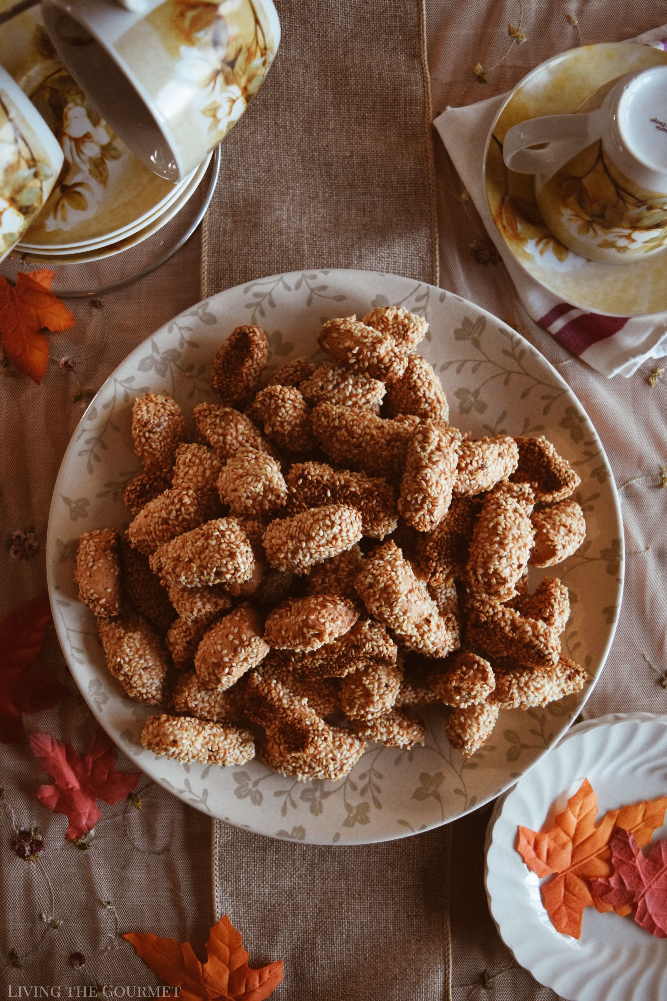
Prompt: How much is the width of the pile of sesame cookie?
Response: My estimate is 10.3 inches.

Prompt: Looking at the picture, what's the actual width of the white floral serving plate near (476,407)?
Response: 12.2 inches

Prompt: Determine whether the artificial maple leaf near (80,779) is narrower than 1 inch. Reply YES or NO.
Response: NO

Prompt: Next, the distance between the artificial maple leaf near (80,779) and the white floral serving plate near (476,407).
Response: That's roughly 12.3 inches.

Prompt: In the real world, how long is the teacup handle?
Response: Maybe 2.1 inches.

